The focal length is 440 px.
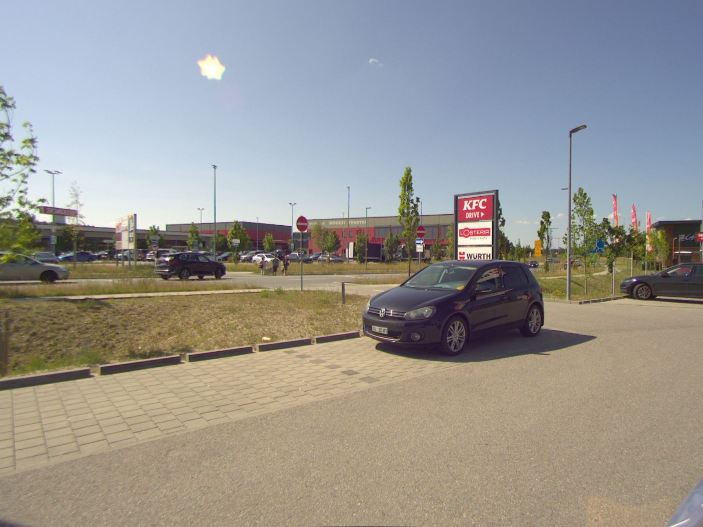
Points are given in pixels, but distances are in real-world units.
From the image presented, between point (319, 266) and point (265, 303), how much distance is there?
35339mm

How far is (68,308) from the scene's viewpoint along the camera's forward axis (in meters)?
12.2

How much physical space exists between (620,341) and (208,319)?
31.2 feet

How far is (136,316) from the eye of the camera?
12.3 metres

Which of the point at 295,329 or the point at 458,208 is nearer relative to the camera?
the point at 295,329

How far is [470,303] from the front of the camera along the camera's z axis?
23.1 ft

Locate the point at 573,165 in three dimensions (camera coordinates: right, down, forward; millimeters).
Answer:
(7998, -3398, 15332)

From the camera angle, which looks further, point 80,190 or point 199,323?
point 80,190

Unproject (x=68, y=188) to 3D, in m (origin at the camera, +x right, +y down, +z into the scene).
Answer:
(-21.34, -5.50, 33.87)

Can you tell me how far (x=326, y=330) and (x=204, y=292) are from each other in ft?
31.4

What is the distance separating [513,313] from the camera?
8113 millimetres

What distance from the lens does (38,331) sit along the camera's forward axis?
36.3 feet

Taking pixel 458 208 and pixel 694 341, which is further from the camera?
pixel 458 208

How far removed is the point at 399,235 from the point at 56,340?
20226mm

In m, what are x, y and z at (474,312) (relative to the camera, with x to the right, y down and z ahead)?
(2.05, 0.77, 7.17)

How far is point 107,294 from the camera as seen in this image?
1644 cm

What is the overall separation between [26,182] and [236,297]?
6800 millimetres

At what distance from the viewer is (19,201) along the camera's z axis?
29.6 ft

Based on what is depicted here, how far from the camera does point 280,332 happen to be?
29.7 feet

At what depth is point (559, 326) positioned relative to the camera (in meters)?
9.72

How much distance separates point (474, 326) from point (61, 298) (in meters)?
13.5

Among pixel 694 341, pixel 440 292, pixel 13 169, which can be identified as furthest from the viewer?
pixel 13 169

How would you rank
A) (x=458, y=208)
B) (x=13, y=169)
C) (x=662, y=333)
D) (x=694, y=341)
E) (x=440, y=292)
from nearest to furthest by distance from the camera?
(x=440, y=292)
(x=694, y=341)
(x=662, y=333)
(x=13, y=169)
(x=458, y=208)
